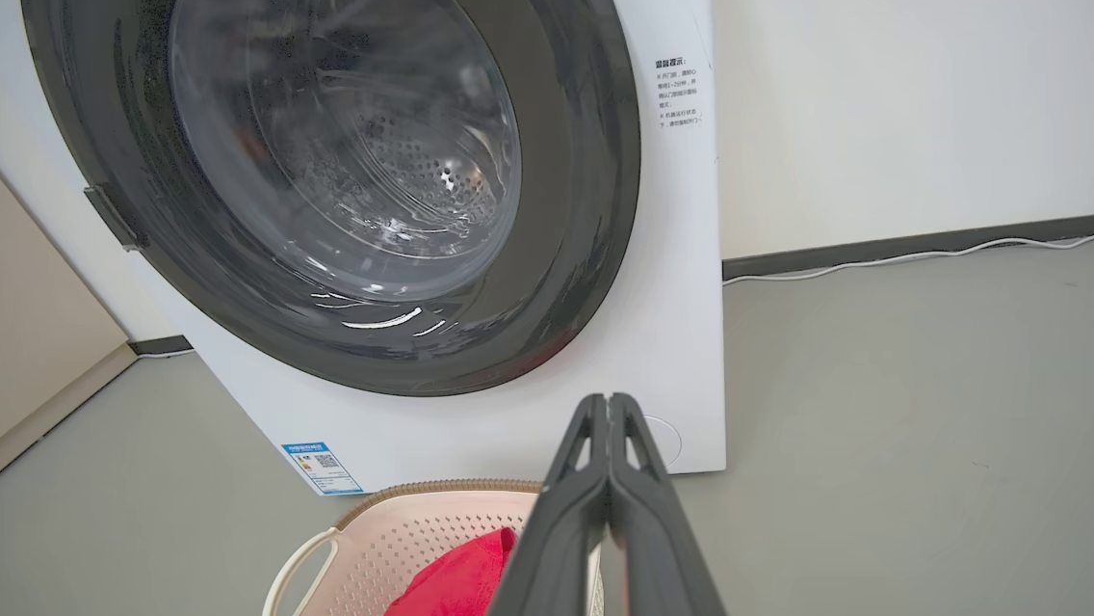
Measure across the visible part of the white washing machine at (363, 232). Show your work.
Actual size ~ 55.1 cm
Opposite edges: (119, 239), (717, 222)
Apparent size = sqrt((717 - 119)**2 + (239 - 222)**2) = 598 px
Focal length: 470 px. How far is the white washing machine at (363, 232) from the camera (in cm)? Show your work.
Depth = focal length * actual size / apparent size = 470 * 55.1 / 598 = 43.3 cm
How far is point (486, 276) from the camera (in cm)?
44.4
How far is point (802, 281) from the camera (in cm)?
107.2
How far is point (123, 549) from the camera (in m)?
0.756
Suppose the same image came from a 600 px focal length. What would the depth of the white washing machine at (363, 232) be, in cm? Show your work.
Depth = focal length * actual size / apparent size = 600 * 55.1 / 598 = 55.3 cm
